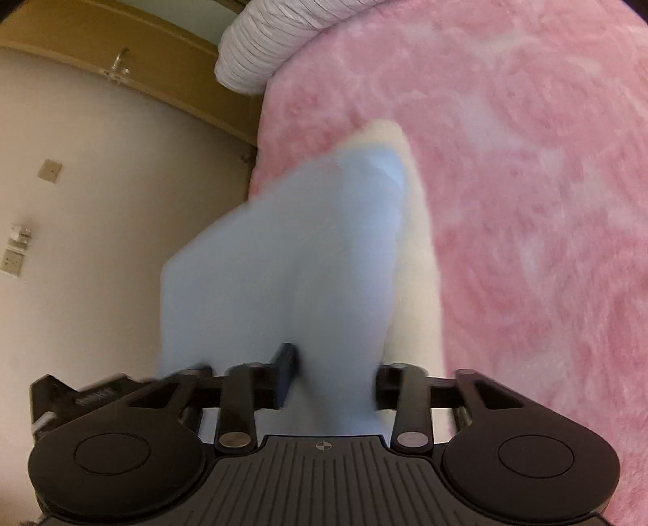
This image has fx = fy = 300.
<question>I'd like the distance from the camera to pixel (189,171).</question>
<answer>Approximately 123.0 centimetres</answer>
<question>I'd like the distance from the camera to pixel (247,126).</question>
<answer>Approximately 133.9 centimetres</answer>
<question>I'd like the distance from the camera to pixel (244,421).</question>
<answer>Approximately 6.7 centimetres</answer>
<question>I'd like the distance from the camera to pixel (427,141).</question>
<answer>Approximately 25.3 centimetres</answer>
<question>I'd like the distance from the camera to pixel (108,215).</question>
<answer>Approximately 94.2 centimetres</answer>
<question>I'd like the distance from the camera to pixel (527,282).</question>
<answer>Approximately 16.8 centimetres</answer>
